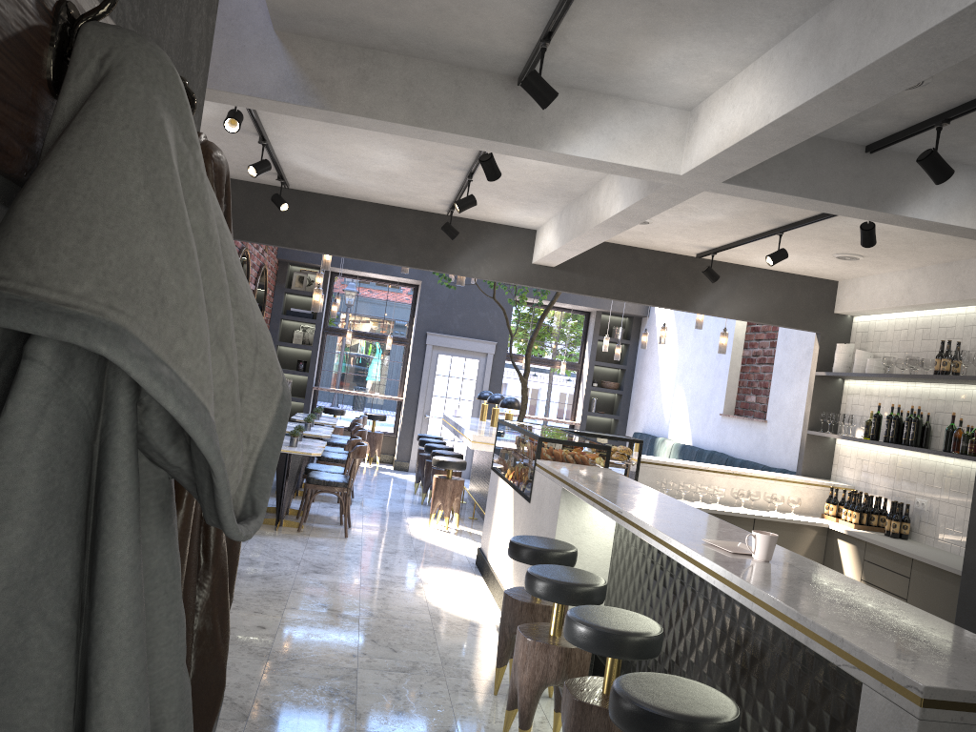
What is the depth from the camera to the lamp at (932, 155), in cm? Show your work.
Edge pixels: (935, 127), (949, 178)
True size across the view ~ 22.5 cm
Apparent size = sqrt((949 - 935)**2 + (178 - 127)**2) = 53 px
Focal length ~ 850 px
Distance = focal length * true size / apparent size = 850 * 22.5 / 53 = 360.8 cm
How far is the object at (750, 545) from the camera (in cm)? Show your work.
Edge pixels: (703, 539), (772, 555)
True size across the view ~ 25.6 cm
Apparent size = sqrt((772 - 703)**2 + (555 - 539)**2) = 71 px
Distance = focal length * true size / apparent size = 850 * 25.6 / 71 = 306.5 cm
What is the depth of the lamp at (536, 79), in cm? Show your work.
Edge pixels: (543, 46), (543, 109)
True size across the view ~ 24.5 cm
Apparent size = 109 - 46 = 63 px
Distance = focal length * true size / apparent size = 850 * 24.5 / 63 = 330.6 cm
